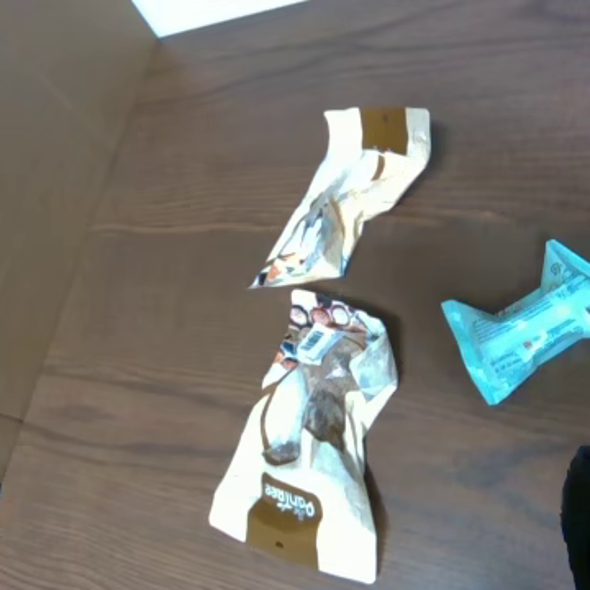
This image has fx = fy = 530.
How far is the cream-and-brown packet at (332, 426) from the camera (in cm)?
41.9
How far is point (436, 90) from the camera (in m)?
0.553
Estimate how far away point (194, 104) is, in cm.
72.1
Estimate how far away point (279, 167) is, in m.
0.607
